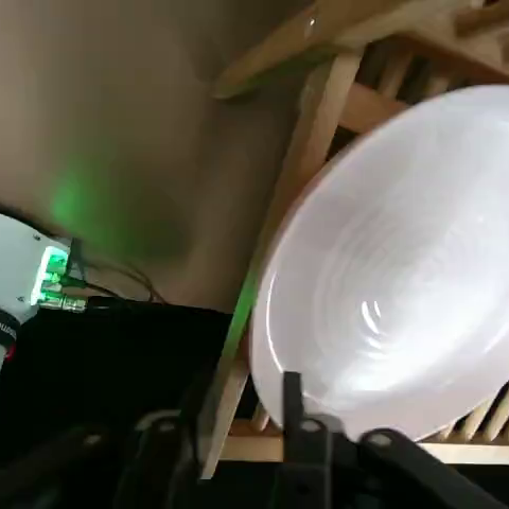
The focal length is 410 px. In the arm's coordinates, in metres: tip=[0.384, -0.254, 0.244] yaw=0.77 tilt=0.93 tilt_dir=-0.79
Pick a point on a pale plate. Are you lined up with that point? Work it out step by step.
Pale plate: pixel (424, 265)
Spot straight below the gripper: (251, 318)
Gap right in the picture ≈ 0.090 m
Gap up in the picture ≈ -0.031 m, after correcting for the viewing angle (in raw pixels, the point is above the landing spot)
Picture right, in the arm's axes = (cos(yaw), sin(yaw)) = (cos(0.77), sin(0.77)) = (0.718, 0.696)
Picture up, in the arm's axes = (-sin(yaw), cos(yaw)) = (-0.696, 0.718)
Move = gap right × picture right + gap up × picture up = 0.090 × (0.718, 0.696) + (-0.031) × (-0.696, 0.718) = (0.086, 0.040) m
Target = tip + move = (0.384, -0.254) + (0.086, 0.040) = (0.470, -0.214) m
Distance to move = √(0.086² + 0.040²) = 0.095 m
Lined up (within 0.02 m)? 0.095 ≥ 0.02, so no
